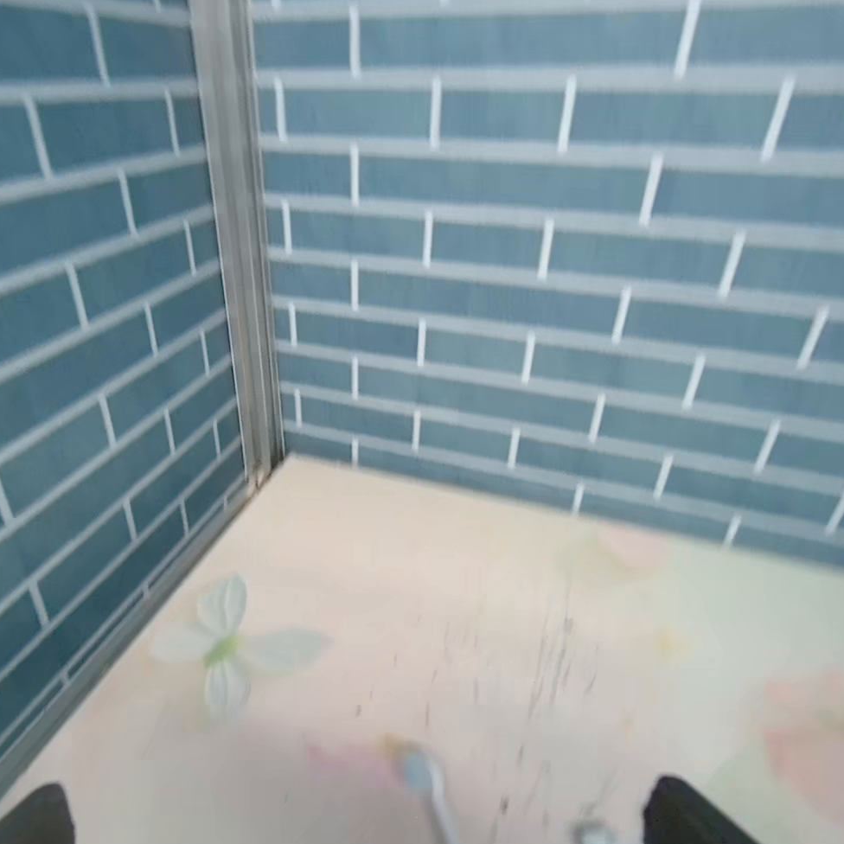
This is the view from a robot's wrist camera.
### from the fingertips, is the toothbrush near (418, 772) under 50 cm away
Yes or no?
Yes

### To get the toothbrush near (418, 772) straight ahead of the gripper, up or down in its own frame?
Down

